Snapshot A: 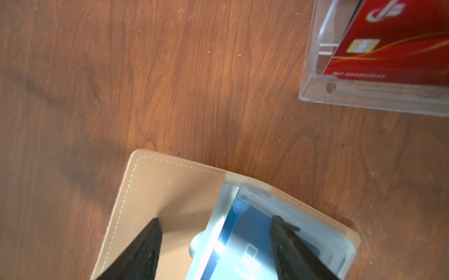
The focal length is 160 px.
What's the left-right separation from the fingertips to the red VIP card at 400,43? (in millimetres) 87 to the right
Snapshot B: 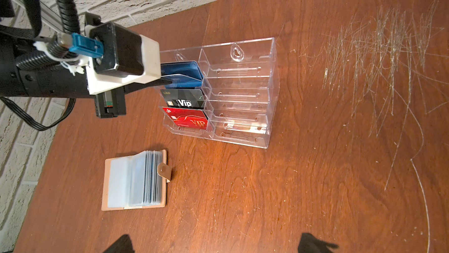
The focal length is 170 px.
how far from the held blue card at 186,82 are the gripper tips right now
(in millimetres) 218
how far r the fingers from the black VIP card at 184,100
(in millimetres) 226
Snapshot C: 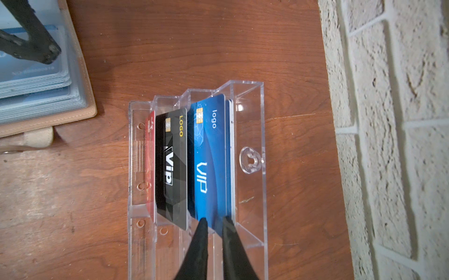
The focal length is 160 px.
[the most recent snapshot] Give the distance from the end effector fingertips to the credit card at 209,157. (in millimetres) 41
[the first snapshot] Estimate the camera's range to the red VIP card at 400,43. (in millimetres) 74
